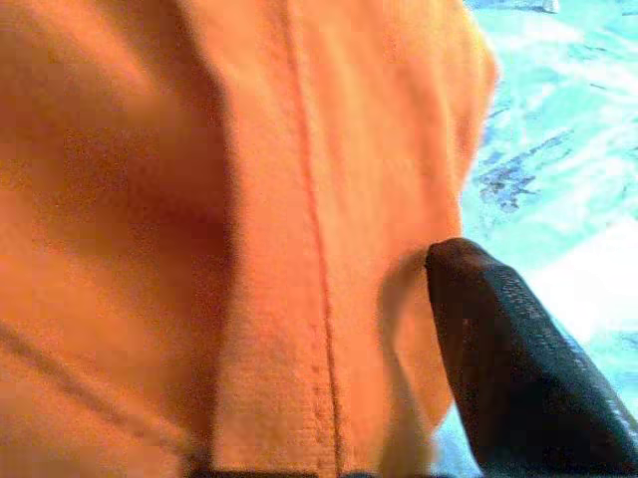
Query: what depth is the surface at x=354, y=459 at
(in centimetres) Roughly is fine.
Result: 6 cm from the camera.
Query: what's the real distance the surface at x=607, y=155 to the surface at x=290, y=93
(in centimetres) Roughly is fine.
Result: Approximately 132 cm.
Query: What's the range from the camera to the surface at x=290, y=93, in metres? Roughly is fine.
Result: I'd estimate 0.07 m.
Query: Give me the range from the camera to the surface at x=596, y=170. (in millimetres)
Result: Approximately 1068 mm.
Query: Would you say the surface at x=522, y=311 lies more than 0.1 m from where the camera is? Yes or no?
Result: No
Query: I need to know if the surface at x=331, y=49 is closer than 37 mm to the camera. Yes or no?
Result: No
